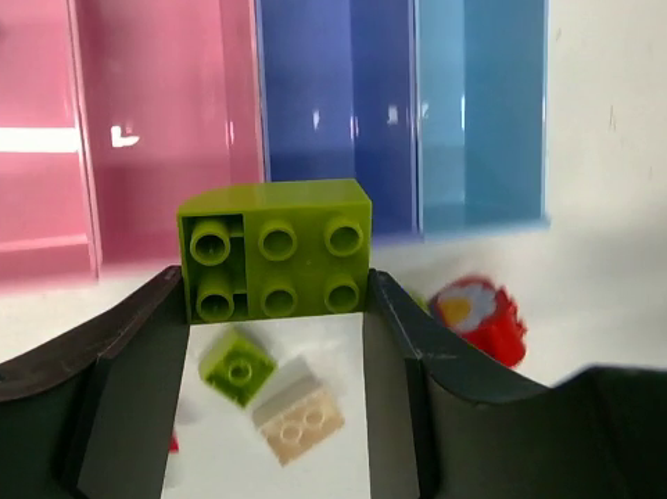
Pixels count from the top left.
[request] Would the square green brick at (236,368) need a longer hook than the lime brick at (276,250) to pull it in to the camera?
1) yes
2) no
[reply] 1)
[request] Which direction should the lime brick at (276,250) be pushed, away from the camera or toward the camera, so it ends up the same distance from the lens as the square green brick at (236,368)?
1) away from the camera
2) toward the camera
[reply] 1)
